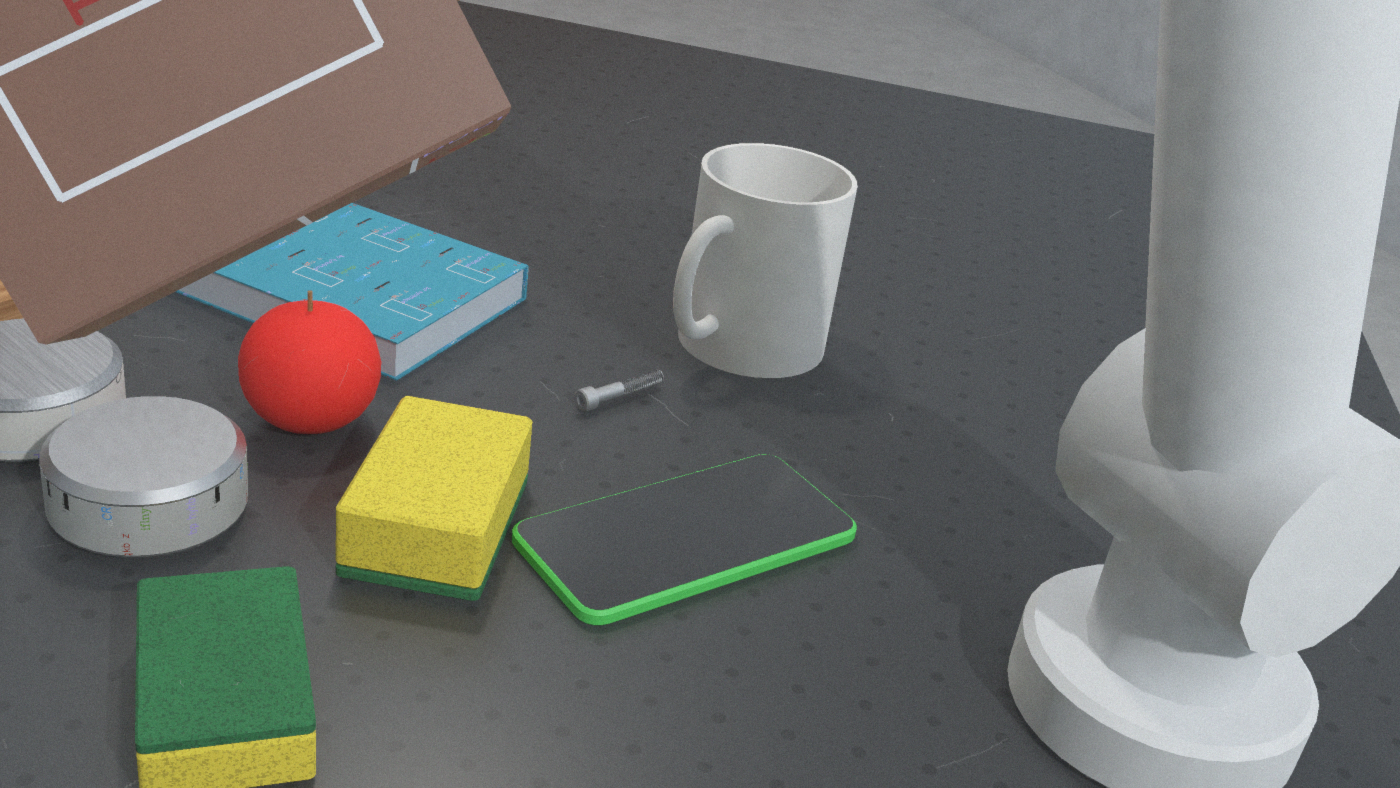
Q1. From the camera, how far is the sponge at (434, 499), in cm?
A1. About 61.5cm.

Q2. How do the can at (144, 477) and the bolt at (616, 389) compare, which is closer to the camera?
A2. The can.

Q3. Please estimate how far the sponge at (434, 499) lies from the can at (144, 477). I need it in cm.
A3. About 12.2cm.

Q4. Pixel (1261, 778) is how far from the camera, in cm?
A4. About 55.8cm.

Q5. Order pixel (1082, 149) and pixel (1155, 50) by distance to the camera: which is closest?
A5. Pixel (1082, 149).

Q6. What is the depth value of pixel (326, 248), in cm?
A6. About 84.0cm.

